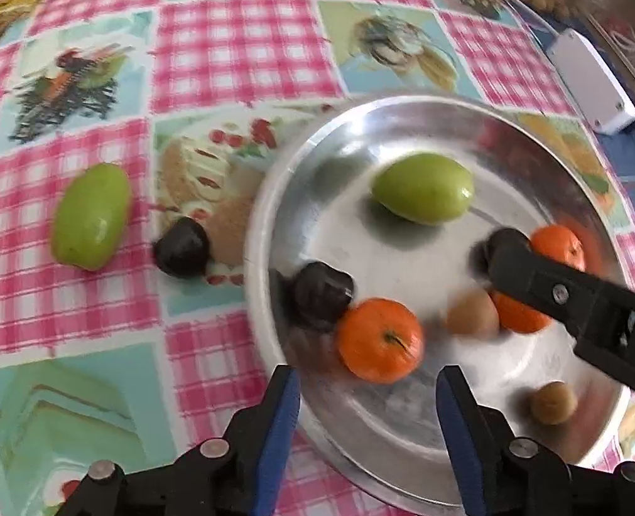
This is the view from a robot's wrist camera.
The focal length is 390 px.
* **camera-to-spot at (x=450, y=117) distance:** 22 cm.
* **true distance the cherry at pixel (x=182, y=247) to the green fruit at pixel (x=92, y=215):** 5 cm.
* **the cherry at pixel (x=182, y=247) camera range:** 16 cm.
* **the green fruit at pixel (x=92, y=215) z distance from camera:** 15 cm.
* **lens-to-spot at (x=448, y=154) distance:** 23 cm.
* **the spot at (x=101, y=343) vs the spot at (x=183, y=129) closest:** The spot at (x=101, y=343).
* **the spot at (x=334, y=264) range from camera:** 19 cm.
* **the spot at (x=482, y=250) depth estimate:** 22 cm.
